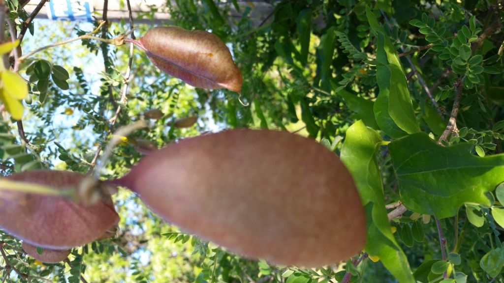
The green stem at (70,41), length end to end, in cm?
Around 3.9 cm.
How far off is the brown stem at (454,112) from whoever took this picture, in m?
Around 0.337 m.
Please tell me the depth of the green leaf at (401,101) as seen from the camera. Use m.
Around 0.300 m.
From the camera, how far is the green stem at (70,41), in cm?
Around 26.7 cm.
